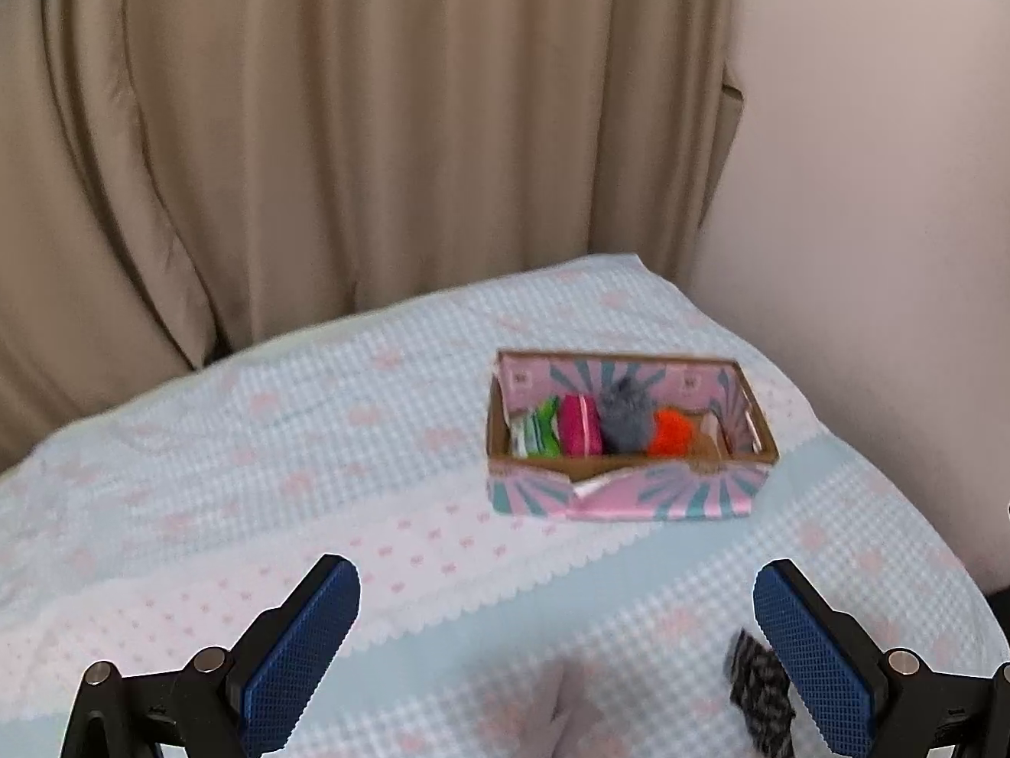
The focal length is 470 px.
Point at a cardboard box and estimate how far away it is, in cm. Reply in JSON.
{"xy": [606, 488], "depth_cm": 48.9}
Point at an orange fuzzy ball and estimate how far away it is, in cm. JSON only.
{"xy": [674, 433], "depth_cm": 55.6}
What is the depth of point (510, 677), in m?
0.406
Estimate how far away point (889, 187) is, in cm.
54.1
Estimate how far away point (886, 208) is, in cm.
56.4
